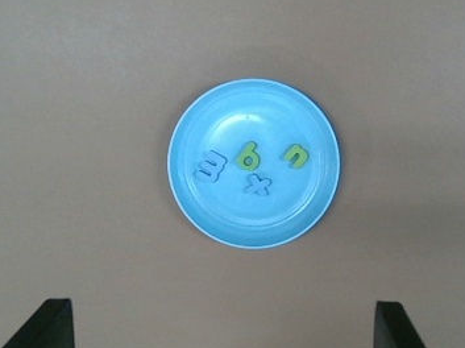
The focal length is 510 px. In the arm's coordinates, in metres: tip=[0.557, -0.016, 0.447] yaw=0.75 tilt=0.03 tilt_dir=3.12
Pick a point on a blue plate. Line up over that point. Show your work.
Blue plate: at (253, 158)
Spot straight below the gripper: (255, 164)
Error right in the image ≈ -0.002 m
Error up in the image ≈ 0.006 m
Image right, in the arm's axes = (cos(yaw), sin(yaw)) = (cos(0.75), sin(0.75)) = (0.732, 0.682)
Image up, in the arm's axes = (-sin(yaw), cos(yaw)) = (-0.682, 0.732)
Move = error right × image right + error up × image up = -0.002 × (0.732, 0.682) + 0.006 × (-0.682, 0.732) = (-0.006, 0.003) m
New position = tip + move = (0.557, -0.016) + (-0.006, 0.003) = (0.551, -0.013) m
Distance to move = √((-0.006)² + 0.003²) = 0.007 m
Lined up already (within 0.02 m)? 0.007 < 0.02, so yes
